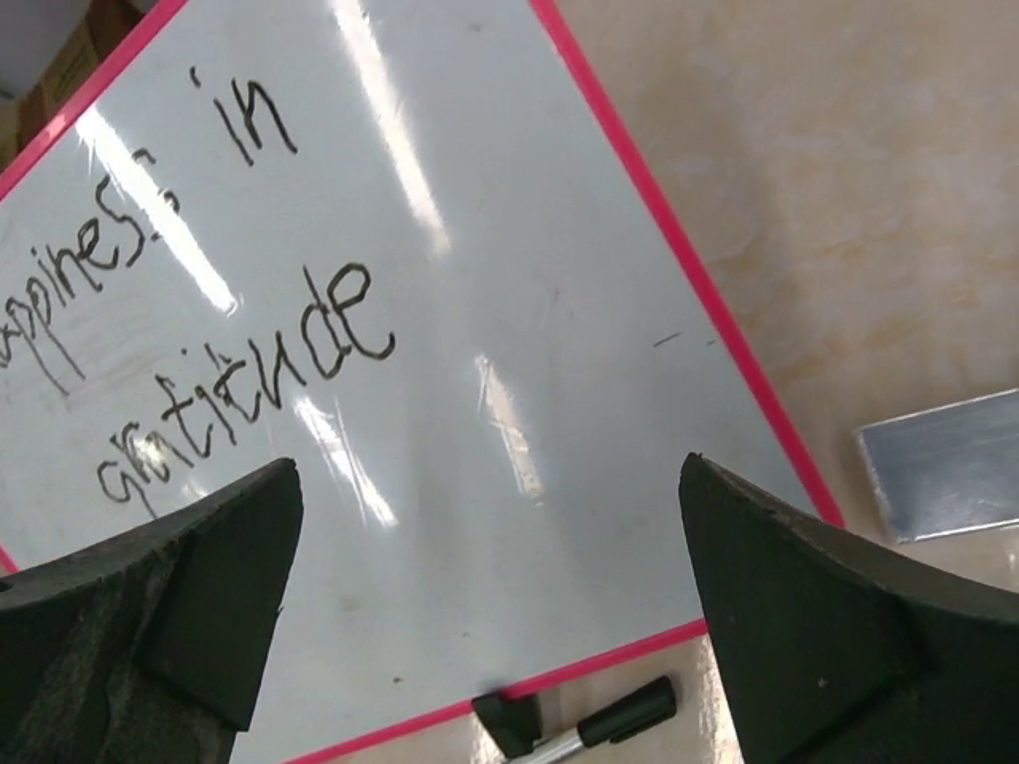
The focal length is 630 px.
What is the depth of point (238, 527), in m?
0.110
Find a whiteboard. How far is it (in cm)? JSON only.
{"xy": [347, 237], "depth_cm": 21.0}
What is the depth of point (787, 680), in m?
0.099
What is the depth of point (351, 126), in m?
0.198
